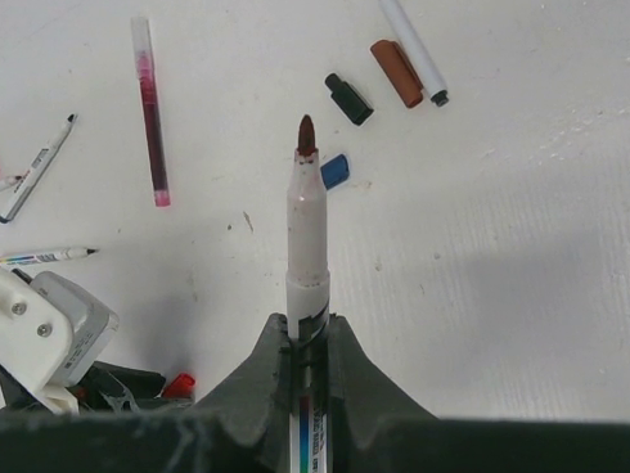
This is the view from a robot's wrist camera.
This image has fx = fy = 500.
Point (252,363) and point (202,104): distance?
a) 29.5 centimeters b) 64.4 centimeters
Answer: a)
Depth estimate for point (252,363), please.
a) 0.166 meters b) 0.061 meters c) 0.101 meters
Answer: c)
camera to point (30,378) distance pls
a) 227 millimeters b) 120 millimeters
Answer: a)
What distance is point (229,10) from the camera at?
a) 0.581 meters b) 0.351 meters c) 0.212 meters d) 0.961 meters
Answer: b)
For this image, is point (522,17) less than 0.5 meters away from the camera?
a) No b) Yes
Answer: b)
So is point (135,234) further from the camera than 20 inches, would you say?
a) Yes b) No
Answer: b)
